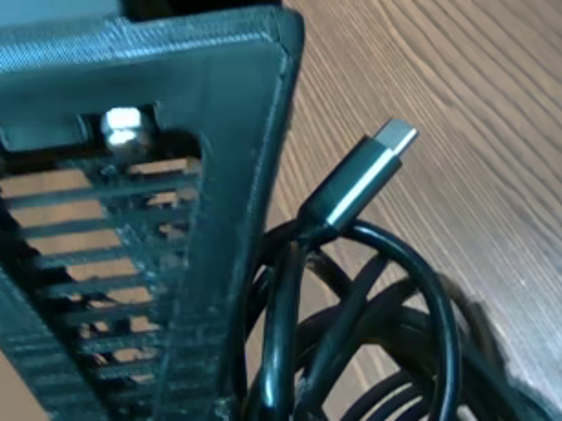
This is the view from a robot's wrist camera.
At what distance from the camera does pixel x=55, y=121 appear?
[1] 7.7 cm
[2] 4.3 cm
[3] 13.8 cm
[1]
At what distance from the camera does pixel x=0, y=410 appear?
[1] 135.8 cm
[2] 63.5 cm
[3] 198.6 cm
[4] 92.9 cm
[2]
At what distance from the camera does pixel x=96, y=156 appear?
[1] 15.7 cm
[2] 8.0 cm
[2]
